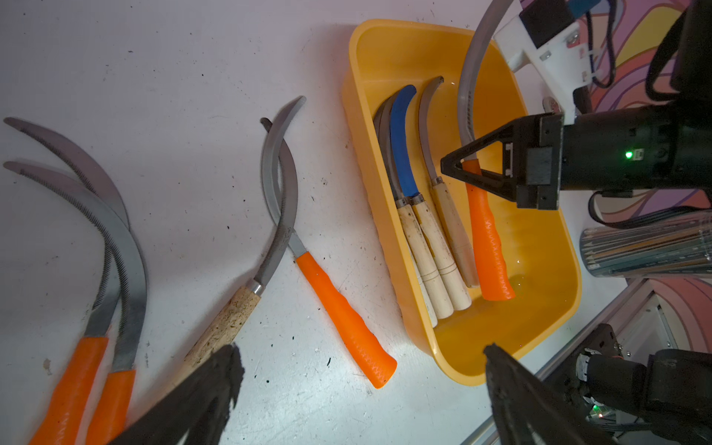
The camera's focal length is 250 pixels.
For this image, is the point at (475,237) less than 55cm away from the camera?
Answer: Yep
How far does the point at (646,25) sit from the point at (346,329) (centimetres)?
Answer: About 70.5cm
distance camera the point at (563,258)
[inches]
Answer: About 12.5in
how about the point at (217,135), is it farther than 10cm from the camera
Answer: Yep
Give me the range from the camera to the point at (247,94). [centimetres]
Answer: About 26.2cm
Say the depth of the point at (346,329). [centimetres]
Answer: About 24.5cm
